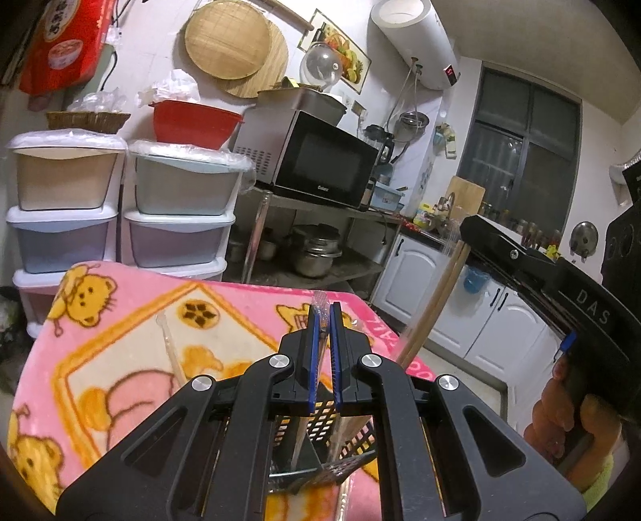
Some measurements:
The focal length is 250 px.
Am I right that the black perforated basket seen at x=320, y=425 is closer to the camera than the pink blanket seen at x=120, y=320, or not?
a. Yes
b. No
a
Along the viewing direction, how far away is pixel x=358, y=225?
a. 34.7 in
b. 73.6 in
b
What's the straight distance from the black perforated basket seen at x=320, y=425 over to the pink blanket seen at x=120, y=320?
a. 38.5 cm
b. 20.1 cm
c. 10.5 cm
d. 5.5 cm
a
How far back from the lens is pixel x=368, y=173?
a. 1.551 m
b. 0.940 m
b
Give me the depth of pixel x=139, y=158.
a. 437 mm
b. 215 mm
a
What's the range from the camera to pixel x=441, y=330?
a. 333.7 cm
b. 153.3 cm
b
